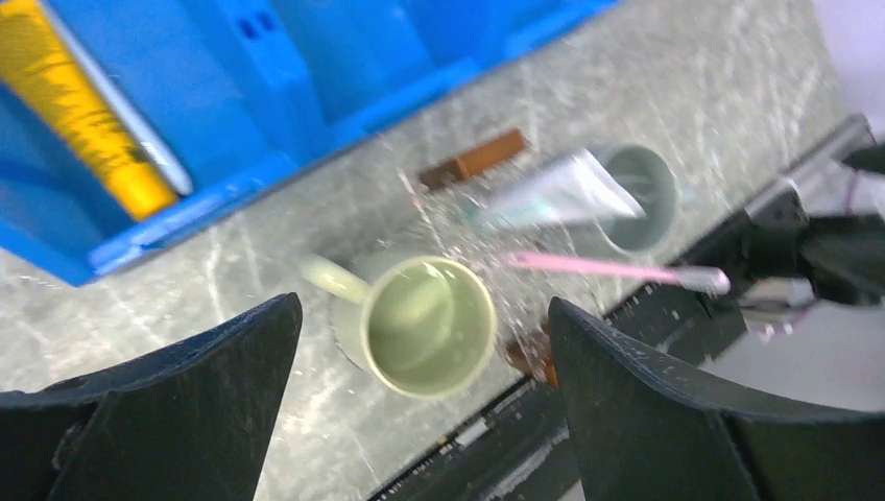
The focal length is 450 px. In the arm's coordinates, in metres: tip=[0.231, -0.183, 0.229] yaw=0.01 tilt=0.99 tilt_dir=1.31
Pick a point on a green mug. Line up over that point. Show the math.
Green mug: at (413, 308)
Going straight down, the gripper lands at: (346, 290)
Offset right in the picture ~ 0.071 m
Offset up in the picture ~ -0.018 m
Picture right, in the arm's axes = (cos(yaw), sin(yaw)) = (cos(0.01), sin(0.01)) = (1.000, 0.010)
Picture up, in the arm's axes = (-sin(yaw), cos(yaw)) = (-0.010, 1.000)
Move = offset right * picture right + offset up * picture up = 0.071 * (1.000, 0.010) + (-0.018) * (-0.010, 1.000) = (0.071, -0.017) m
New position = tip + move = (0.231, -0.183) + (0.071, -0.017) = (0.302, -0.200) m
Distance to move = sqrt(0.071**2 + (-0.017)**2) = 0.073 m
Already lined up (within 0.02 m)? 0.073 >= 0.02, so no
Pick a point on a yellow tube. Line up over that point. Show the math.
Yellow tube: at (41, 73)
Going straight down, the gripper lands at: (346, 290)
Offset right in the picture ~ -0.174 m
Offset up in the picture ~ 0.127 m
Picture right, in the arm's axes = (cos(yaw), sin(yaw)) = (cos(0.01), sin(0.01)) = (1.000, 0.010)
Picture up, in the arm's axes = (-sin(yaw), cos(yaw)) = (-0.010, 1.000)
Move = offset right * picture right + offset up * picture up = -0.174 * (1.000, 0.010) + 0.127 * (-0.010, 1.000) = (-0.175, 0.125) m
New position = tip + move = (0.231, -0.183) + (-0.175, 0.125) = (0.056, -0.058) m
Distance to move = sqrt((-0.175)**2 + 0.125**2) = 0.215 m
Already lined up (within 0.02 m)? 0.215 >= 0.02, so no
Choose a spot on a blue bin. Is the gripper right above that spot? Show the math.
Blue bin: at (262, 82)
Going straight down, the gripper lands at: (346, 290)
Offset right in the picture ~ -0.052 m
Offset up in the picture ~ 0.112 m
Picture right, in the arm's axes = (cos(yaw), sin(yaw)) = (cos(0.01), sin(0.01)) = (1.000, 0.010)
Picture up, in the arm's axes = (-sin(yaw), cos(yaw)) = (-0.010, 1.000)
Move = offset right * picture right + offset up * picture up = -0.052 * (1.000, 0.010) + 0.112 * (-0.010, 1.000) = (-0.053, 0.111) m
New position = tip + move = (0.231, -0.183) + (-0.053, 0.111) = (0.178, -0.072) m
Distance to move = sqrt((-0.053)**2 + 0.111**2) = 0.123 m
Lined up (within 0.02 m)? 0.123 >= 0.02, so no
